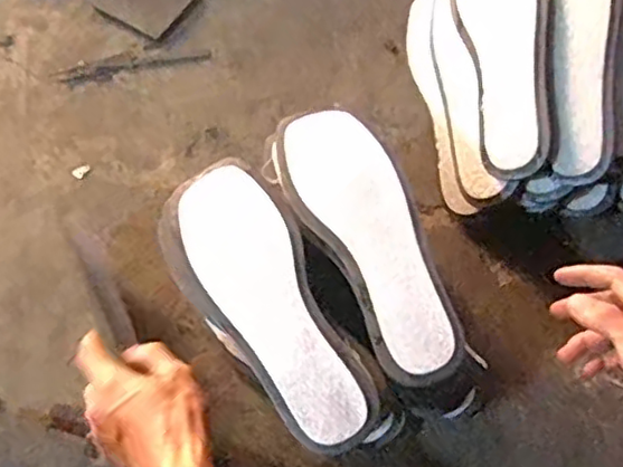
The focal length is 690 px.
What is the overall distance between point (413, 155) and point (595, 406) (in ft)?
1.01

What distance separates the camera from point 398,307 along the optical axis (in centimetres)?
50.1

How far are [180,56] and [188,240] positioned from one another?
33.6 centimetres

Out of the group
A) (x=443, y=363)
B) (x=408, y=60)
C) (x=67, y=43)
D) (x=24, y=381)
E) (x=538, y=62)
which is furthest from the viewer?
(x=67, y=43)

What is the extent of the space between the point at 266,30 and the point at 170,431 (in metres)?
0.48

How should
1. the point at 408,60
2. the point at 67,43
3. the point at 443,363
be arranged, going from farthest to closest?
1. the point at 67,43
2. the point at 408,60
3. the point at 443,363

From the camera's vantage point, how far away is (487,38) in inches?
24.93

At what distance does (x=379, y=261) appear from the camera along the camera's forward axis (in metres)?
0.52

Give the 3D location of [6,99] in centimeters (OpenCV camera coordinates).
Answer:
(-32.8, -14.3, 80.5)

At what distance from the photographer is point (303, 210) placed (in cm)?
54.4

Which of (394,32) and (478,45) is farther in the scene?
(394,32)

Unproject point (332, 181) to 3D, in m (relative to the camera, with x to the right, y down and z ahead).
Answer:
(0.018, -0.040, 0.548)

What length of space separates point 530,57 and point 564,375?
0.29 m

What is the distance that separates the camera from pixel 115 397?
54.2cm

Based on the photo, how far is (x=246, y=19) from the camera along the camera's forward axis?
31.98 inches

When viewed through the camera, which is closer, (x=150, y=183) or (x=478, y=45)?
(x=478, y=45)

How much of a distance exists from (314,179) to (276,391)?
0.17 m

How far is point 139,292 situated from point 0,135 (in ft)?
0.81

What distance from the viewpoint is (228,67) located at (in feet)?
2.59

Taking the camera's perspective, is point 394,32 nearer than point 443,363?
No

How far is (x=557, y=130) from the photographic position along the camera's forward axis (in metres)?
0.60

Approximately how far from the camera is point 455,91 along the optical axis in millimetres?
663

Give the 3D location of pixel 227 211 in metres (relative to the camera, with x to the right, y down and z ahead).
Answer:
(-0.062, -0.016, 0.539)
